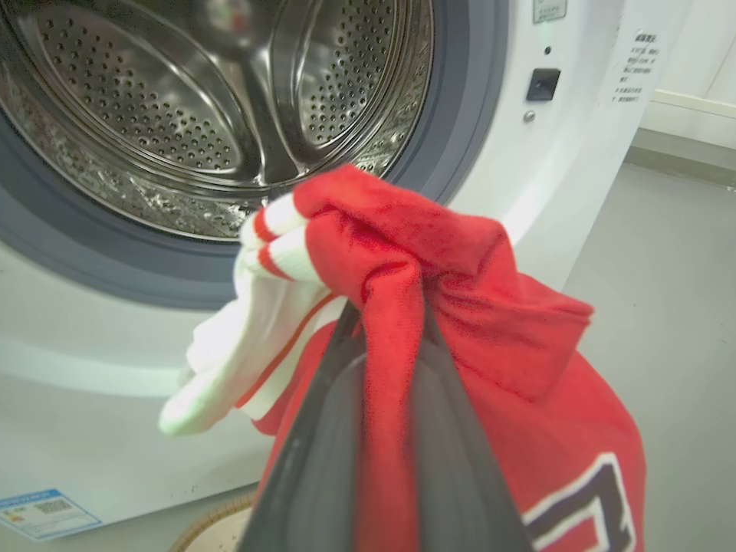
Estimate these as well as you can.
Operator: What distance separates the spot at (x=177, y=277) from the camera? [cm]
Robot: 29.0 centimetres.
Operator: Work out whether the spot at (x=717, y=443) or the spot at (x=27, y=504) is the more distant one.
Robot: The spot at (x=717, y=443).
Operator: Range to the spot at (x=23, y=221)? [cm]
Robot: 23.3 centimetres.
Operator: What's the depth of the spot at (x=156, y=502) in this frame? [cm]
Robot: 45.2 centimetres.
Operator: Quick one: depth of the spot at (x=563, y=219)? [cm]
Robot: 33.9 centimetres.
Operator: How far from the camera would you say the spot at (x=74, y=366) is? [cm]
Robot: 30.0 centimetres.
